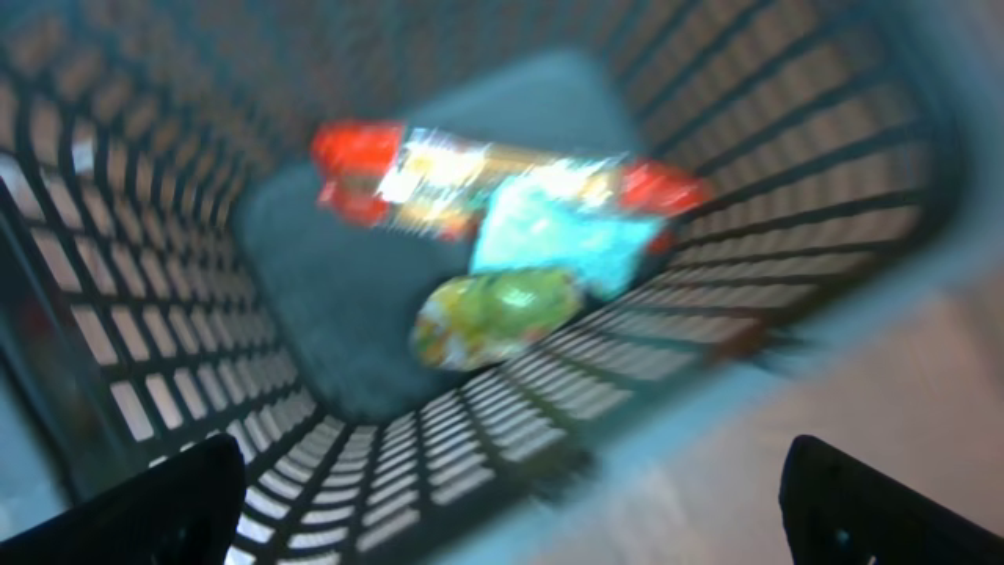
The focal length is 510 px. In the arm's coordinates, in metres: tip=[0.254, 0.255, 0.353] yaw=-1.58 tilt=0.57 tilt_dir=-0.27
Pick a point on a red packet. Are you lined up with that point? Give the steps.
Red packet: at (472, 164)
Going straight down, the gripper lands at: (437, 361)
Error right in the picture ≈ 0.024 m
Error up in the picture ≈ 0.158 m
Picture right, in the arm's axes = (cos(yaw), sin(yaw)) = (cos(-1.58), sin(-1.58)) = (-0.009, -1.000)
Picture up, in the arm's axes = (-sin(yaw), cos(yaw)) = (1.000, -0.009)
Move = error right × picture right + error up × picture up = 0.024 × (-0.009, -1.000) + 0.158 × (1.000, -0.009) = (0.158, -0.025) m
Target = tip + move = (0.254, 0.255) + (0.158, -0.025) = (0.412, 0.230) m
Distance to move = √(0.158² + (-0.025)²) = 0.160 m
Lined up (within 0.02 m)? 0.160 ≥ 0.02, so no
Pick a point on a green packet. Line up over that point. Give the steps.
Green packet: at (494, 306)
Going straight down, the gripper lands at: (437, 361)
Error right in the picture ≈ 0.045 m
Error up in the picture ≈ 0.044 m
Picture right, in the arm's axes = (cos(yaw), sin(yaw)) = (cos(-1.58), sin(-1.58)) = (-0.009, -1.000)
Picture up, in the arm's axes = (-sin(yaw), cos(yaw)) = (1.000, -0.009)
Move = error right × picture right + error up × picture up = 0.045 × (-0.009, -1.000) + 0.044 × (1.000, -0.009) = (0.044, -0.045) m
Target = tip + move = (0.254, 0.255) + (0.044, -0.045) = (0.298, 0.210) m
Distance to move = √(0.044² + (-0.045)²) = 0.063 m
Lined up before the move (within 0.02 m)? 0.063 ≥ 0.02, so no
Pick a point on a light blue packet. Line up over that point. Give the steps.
Light blue packet: at (557, 236)
Going straight down, the gripper lands at: (437, 361)
Error right in the picture ≈ 0.096 m
Error up in the picture ≈ 0.104 m
Picture right, in the arm's axes = (cos(yaw), sin(yaw)) = (cos(-1.58), sin(-1.58)) = (-0.009, -1.000)
Picture up, in the arm's axes = (-sin(yaw), cos(yaw)) = (1.000, -0.009)
Move = error right × picture right + error up × picture up = 0.096 × (-0.009, -1.000) + 0.104 × (1.000, -0.009) = (0.103, -0.097) m
Target = tip + move = (0.254, 0.255) + (0.103, -0.097) = (0.357, 0.158) m
Distance to move = √(0.103² + (-0.097)²) = 0.141 m
Lined up before the move (within 0.02 m)? 0.141 ≥ 0.02, so no
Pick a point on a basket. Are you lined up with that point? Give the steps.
Basket: at (143, 377)
Going straight down, the gripper lands at: (437, 361)
Error right in the picture ≈ -0.141 m
Error up in the picture ≈ 0.002 m
Picture right, in the arm's axes = (cos(yaw), sin(yaw)) = (cos(-1.58), sin(-1.58)) = (-0.009, -1.000)
Picture up, in the arm's axes = (-sin(yaw), cos(yaw)) = (1.000, -0.009)
Move = error right × picture right + error up × picture up = -0.141 × (-0.009, -1.000) + 0.002 × (1.000, -0.009) = (0.003, 0.141) m
Target = tip + move = (0.254, 0.255) + (0.003, 0.141) = (0.257, 0.396) m
Distance to move = √(0.003² + 0.141²) = 0.141 m
Lined up (within 0.02 m)? 0.141 ≥ 0.02, so no
